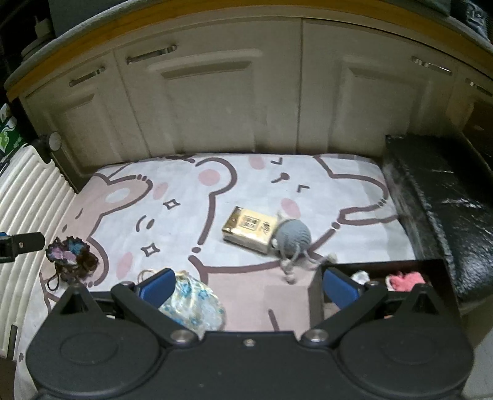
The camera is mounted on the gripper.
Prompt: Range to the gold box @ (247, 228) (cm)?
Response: about 32.3 cm

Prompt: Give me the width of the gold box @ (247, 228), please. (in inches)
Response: about 2.8 in

